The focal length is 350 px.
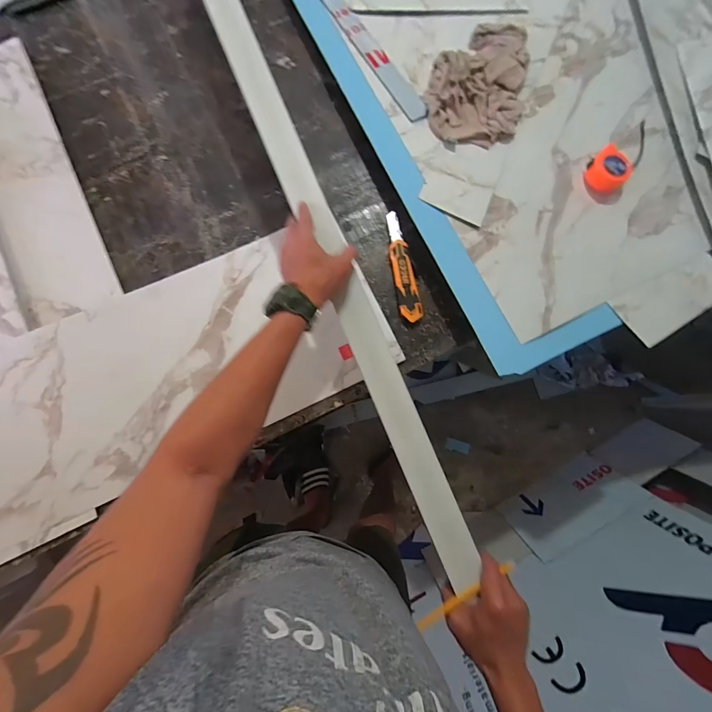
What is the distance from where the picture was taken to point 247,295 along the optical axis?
600 mm

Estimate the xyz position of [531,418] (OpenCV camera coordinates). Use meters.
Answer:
(0.728, 0.259, 1.455)

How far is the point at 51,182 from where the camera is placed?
614 mm

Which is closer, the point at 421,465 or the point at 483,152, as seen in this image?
the point at 421,465

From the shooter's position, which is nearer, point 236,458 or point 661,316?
point 236,458

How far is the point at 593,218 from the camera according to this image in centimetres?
64.7

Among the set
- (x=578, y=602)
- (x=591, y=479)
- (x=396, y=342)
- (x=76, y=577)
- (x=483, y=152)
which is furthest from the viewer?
(x=591, y=479)

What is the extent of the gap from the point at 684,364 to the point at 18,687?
5.911 feet

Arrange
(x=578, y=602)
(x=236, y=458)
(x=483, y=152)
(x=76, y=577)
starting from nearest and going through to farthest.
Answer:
1. (x=76, y=577)
2. (x=236, y=458)
3. (x=483, y=152)
4. (x=578, y=602)

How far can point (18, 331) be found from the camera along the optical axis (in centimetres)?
57.0

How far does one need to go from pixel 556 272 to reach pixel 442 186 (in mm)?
255

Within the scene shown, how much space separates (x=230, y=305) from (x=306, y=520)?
0.994m

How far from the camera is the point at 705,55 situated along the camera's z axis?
0.715m

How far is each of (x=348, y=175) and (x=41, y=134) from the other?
0.549 meters

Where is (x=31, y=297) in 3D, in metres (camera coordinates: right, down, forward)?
(-0.546, -0.098, 0.589)

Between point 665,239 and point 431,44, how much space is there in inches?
23.20

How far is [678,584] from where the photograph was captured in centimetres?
92.0

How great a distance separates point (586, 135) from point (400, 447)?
0.727m

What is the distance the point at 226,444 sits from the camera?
1.134 feet

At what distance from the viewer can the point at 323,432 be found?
1.329 metres

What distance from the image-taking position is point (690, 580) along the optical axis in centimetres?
90.6

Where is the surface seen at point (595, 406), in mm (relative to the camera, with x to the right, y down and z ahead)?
(946, 198, 1382)

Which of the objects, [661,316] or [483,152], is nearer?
[661,316]
